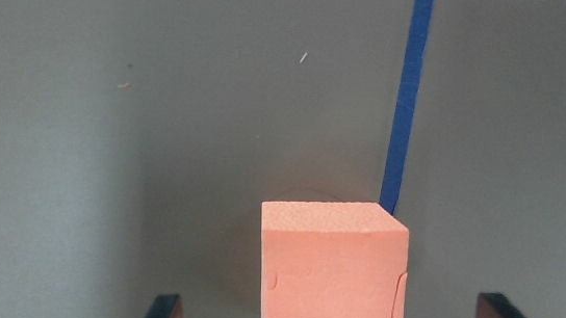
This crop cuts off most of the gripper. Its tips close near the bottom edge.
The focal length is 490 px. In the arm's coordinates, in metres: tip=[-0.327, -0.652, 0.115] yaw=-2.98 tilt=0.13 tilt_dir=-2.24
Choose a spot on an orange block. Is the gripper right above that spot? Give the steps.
Orange block: pixel (333, 268)
Where the gripper would land: (314, 274)
Offset right in the picture ≈ 0.008 m
Offset up in the picture ≈ 0.003 m
Picture right, in the arm's axes = (cos(yaw), sin(yaw)) = (cos(-2.98), sin(-2.98)) = (-0.987, -0.161)
Picture up, in the arm's axes = (-sin(yaw), cos(yaw)) = (0.161, -0.987)
Move = offset right × picture right + offset up × picture up = 0.008 × (-0.987, -0.161) + 0.003 × (0.161, -0.987) = (-0.007, -0.004) m
Goal = tip + move = (-0.327, -0.652) + (-0.007, -0.004) = (-0.334, -0.656) m
Length of the move = √((-0.007)² + (-0.004)²) = 0.008 m
Lined up (within 0.02 m)? 0.008 < 0.02, so yes
